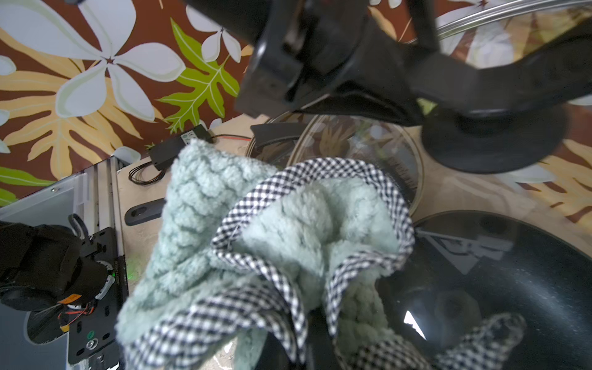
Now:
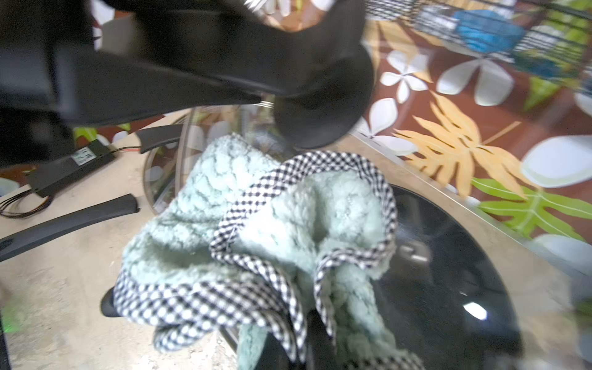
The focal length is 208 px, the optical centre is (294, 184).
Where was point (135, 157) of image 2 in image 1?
[229, 144]
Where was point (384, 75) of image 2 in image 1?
hidden
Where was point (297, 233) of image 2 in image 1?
moved
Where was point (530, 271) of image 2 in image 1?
out of view
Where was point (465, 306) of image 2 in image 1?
out of view
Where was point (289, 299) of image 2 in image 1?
moved
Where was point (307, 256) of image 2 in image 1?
moved
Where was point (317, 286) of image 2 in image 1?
moved
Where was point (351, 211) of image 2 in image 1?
moved
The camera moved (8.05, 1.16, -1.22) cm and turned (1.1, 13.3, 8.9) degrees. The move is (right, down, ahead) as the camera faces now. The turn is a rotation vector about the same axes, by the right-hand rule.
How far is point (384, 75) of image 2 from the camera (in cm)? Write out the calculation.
In image 1: hidden, so can't triangulate
Depth ~ 46.2 cm
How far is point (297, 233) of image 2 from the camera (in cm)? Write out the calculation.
In image 1: it moved, so can't triangulate
Depth ~ 7.6 cm
